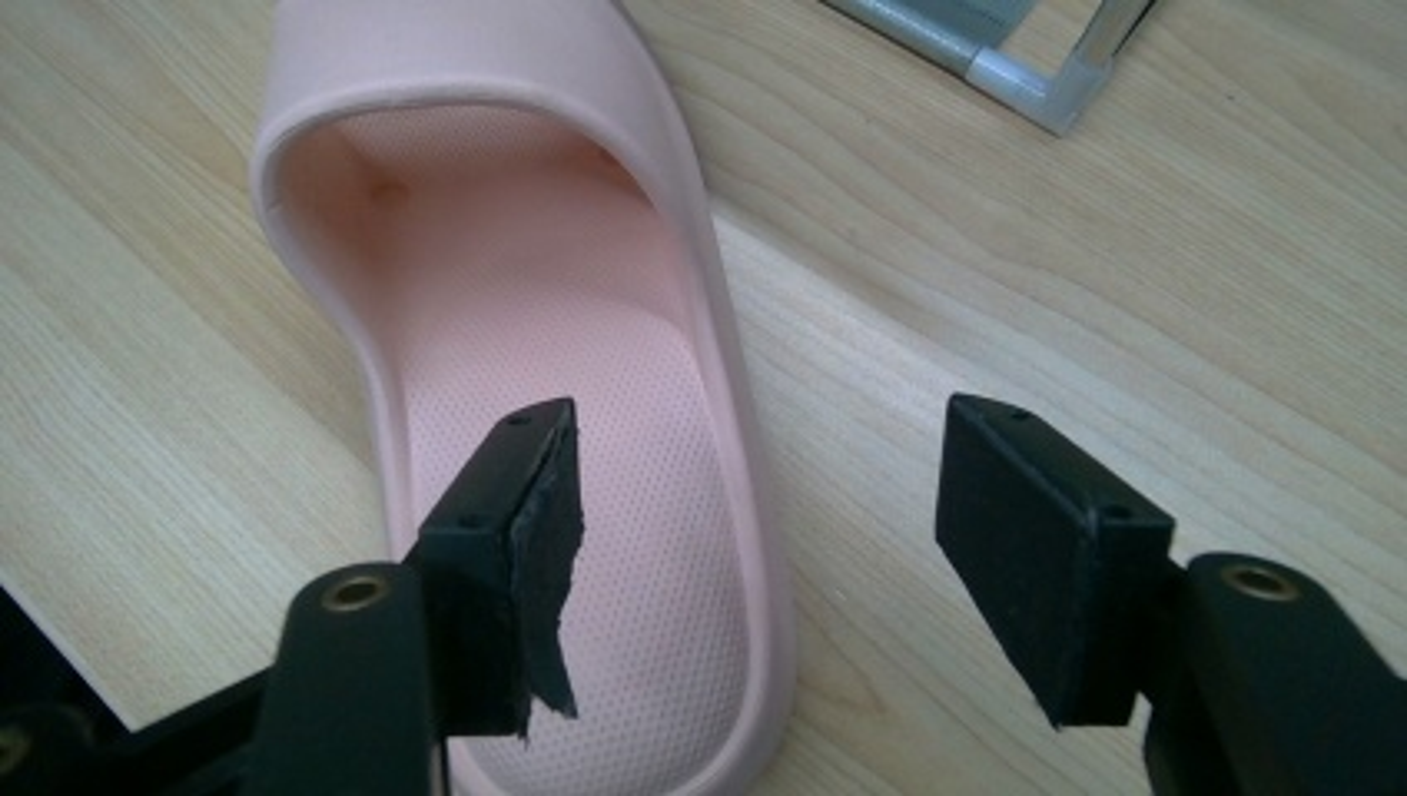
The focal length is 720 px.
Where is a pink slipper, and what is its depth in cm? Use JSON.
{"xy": [482, 194], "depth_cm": 20.0}
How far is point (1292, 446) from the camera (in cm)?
19.0
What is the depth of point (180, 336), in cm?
21.0
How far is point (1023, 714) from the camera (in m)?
0.17
